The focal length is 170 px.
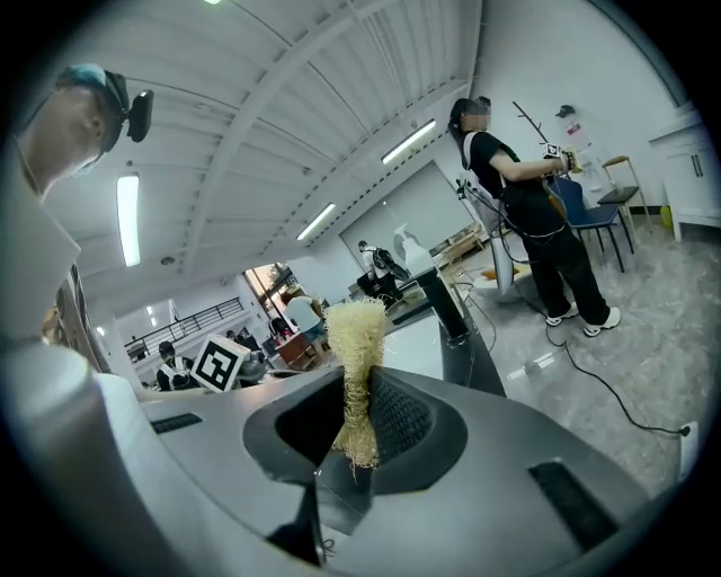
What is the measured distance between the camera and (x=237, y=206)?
2177 mm

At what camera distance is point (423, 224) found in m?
4.424

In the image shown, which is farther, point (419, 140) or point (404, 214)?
point (404, 214)

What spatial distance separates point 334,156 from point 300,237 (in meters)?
2.000

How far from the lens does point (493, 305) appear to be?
1.559m

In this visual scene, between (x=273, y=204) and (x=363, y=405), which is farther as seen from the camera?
(x=273, y=204)

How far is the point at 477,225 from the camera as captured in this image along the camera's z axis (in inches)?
144.80

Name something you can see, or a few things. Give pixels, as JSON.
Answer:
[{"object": "scrubber", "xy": [354, 337]}]

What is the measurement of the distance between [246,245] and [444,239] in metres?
4.921

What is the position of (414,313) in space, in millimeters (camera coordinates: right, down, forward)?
(128, 68, 387)

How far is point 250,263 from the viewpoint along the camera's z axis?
3.842 meters

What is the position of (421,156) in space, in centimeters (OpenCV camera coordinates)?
(165.0, -341.7, 372.5)

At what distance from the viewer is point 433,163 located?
3.753 meters

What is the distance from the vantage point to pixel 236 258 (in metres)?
3.431

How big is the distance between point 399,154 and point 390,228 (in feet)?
6.564

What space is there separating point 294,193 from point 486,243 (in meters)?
4.442

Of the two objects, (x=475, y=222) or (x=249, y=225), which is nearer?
(x=249, y=225)

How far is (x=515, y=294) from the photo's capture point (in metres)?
1.221
